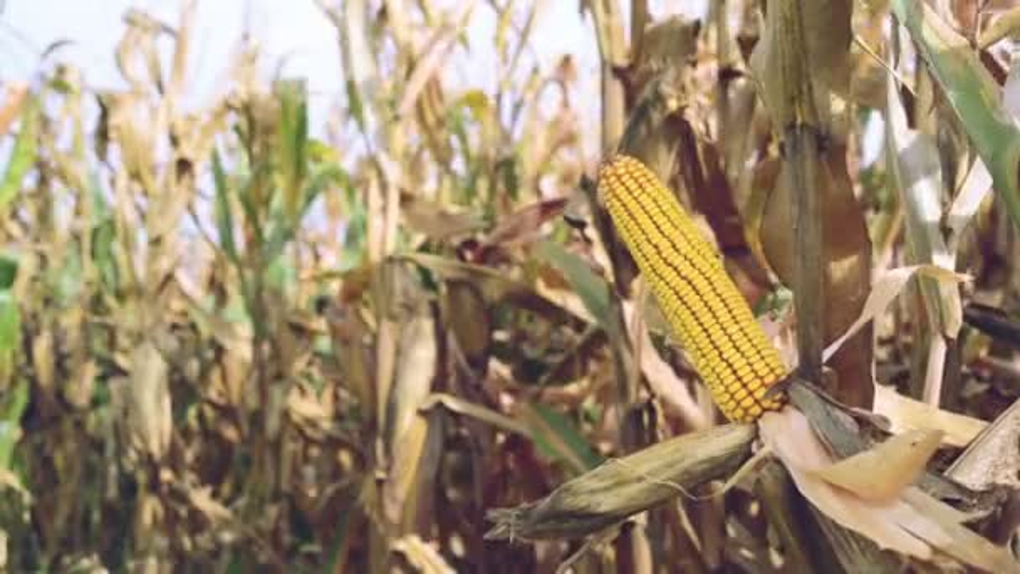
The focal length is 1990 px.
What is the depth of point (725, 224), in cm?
174.9
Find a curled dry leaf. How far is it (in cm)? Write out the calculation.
Location: (888, 294)
Edges: (822, 356), (936, 266)
Span in the image = √((936 − 822)² + (356 − 266)²) = 145 px
Physical span ≈ 9.0 cm
Distance = focal length × physical span ÷ span in the image = 1990 × 9.0 ÷ 145 = 123.5 cm
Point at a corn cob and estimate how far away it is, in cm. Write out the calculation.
Location: (693, 291)
Edges: (613, 160), (767, 408)
Span in the image = √((767 − 613)² + (408 − 160)²) = 292 px
Physical span ≈ 18.5 cm
Distance = focal length × physical span ÷ span in the image = 1990 × 18.5 ÷ 292 = 126.1 cm
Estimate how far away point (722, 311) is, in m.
1.244
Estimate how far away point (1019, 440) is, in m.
1.187
